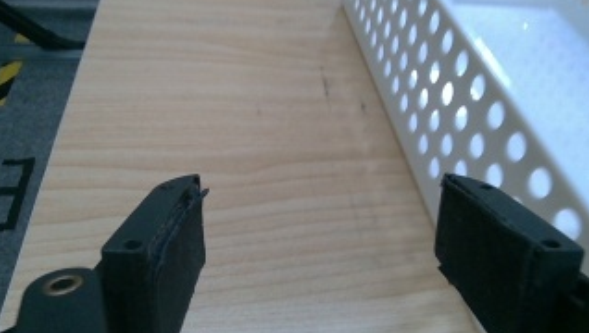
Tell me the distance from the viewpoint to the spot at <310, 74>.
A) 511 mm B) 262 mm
B) 262 mm
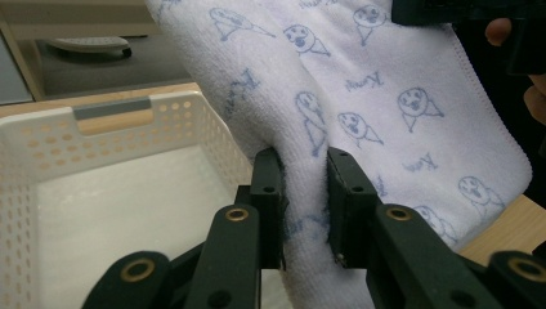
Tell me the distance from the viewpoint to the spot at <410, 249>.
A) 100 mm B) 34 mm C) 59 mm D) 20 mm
C) 59 mm
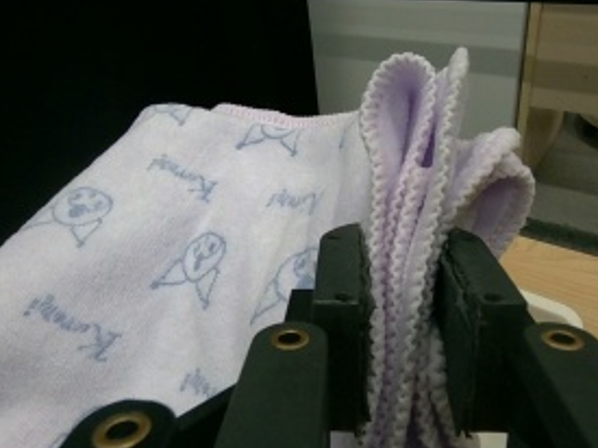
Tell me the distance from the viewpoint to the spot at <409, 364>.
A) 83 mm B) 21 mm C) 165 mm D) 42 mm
A) 83 mm
